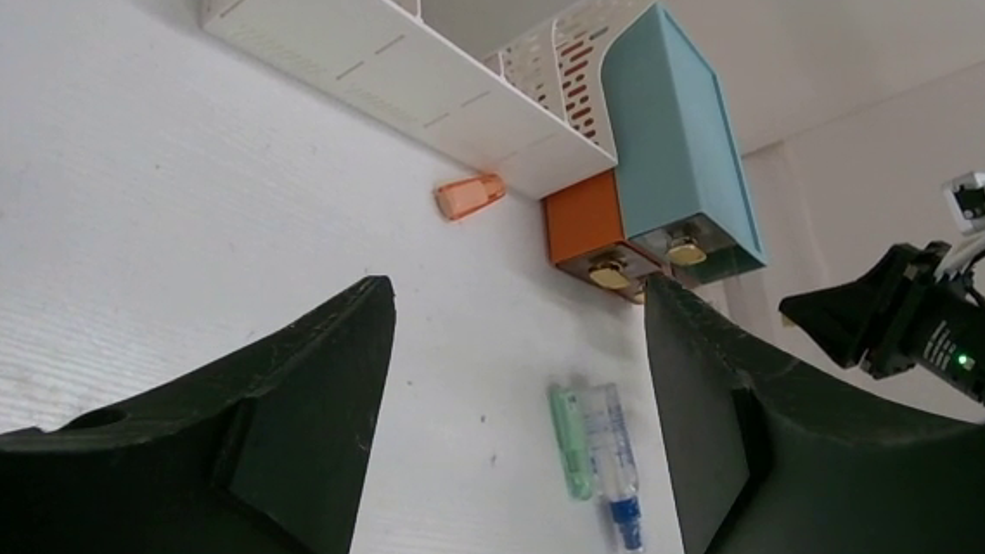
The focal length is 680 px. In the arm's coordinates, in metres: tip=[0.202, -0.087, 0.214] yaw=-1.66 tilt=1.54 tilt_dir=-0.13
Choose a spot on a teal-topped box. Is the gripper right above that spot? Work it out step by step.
Teal-topped box: pixel (684, 196)
Where the gripper would land: (63, 459)
Gap right in the image ≈ 0.312 m
Gap up in the image ≈ 0.259 m
Image right, in the arm's axes = (cos(yaw), sin(yaw)) = (cos(-1.66), sin(-1.66)) = (-0.089, -0.996)
Image up, in the arm's axes = (-sin(yaw), cos(yaw)) = (0.996, -0.089)
Move = gap right × image right + gap up × image up = 0.312 × (-0.089, -0.996) + 0.259 × (0.996, -0.089) = (0.230, -0.334) m
New position = tip + move = (0.202, -0.087) + (0.230, -0.334) = (0.432, -0.421) m
Length of the move = √(0.230² + (-0.334)²) = 0.406 m
Lined up (within 0.02 m)? 0.406 ≥ 0.02, so no
